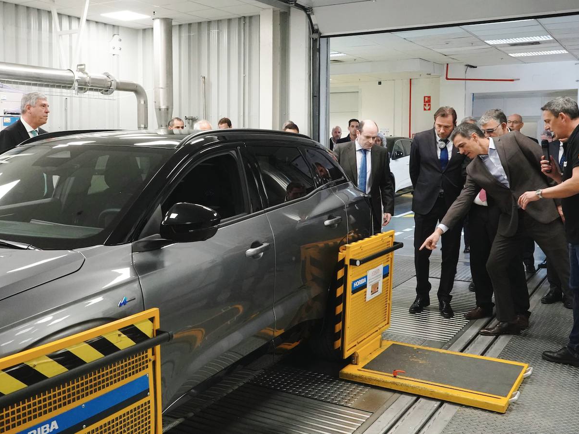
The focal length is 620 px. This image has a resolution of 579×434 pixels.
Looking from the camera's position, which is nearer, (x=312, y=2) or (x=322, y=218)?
(x=322, y=218)

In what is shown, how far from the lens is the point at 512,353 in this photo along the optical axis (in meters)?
4.51

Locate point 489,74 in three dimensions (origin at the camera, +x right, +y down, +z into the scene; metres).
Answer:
(6.43, -4.60, 19.82)

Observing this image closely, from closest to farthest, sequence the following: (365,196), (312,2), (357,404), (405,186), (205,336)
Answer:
(205,336)
(357,404)
(365,196)
(312,2)
(405,186)

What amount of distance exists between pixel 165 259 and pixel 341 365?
6.74 ft

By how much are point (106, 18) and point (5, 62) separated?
2691 mm

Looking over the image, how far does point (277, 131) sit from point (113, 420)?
2071 millimetres

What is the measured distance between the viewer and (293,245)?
336 centimetres

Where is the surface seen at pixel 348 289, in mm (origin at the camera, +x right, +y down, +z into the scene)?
(357, 438, 3741)

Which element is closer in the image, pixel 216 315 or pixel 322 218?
pixel 216 315

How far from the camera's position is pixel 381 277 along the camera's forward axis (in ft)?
13.8

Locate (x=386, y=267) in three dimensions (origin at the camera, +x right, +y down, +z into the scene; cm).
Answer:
(67, 35, 427)

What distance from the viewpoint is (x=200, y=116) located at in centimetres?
1054

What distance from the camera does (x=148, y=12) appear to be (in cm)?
946

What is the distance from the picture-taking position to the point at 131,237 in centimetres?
244

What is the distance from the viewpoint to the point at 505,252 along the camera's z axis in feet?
15.6

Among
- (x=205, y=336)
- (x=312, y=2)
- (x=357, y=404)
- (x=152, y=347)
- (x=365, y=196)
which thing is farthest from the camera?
(x=312, y=2)

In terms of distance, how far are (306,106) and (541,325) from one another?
516 cm

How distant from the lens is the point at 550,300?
584 centimetres

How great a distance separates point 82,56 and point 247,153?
7495 mm

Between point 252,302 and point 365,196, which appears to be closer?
point 252,302

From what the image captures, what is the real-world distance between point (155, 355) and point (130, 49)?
950 cm

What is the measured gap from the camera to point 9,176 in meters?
3.00
